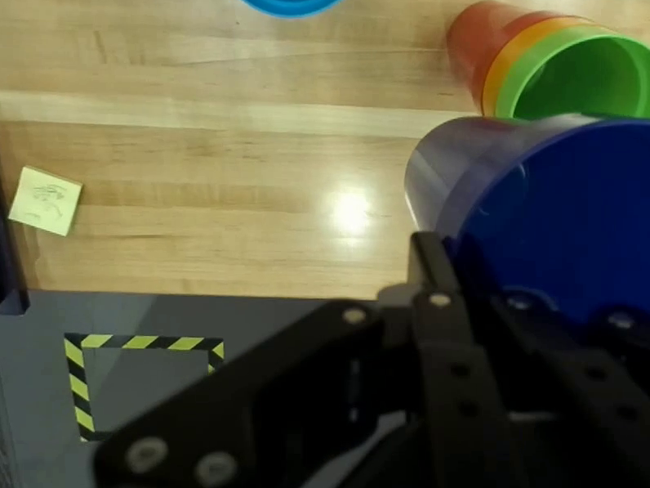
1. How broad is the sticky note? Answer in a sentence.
The width across the sticky note works out to 5 centimeters.
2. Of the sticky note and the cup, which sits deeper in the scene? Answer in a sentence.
Of the sticky note and the cup, the one sitting further away is the sticky note.
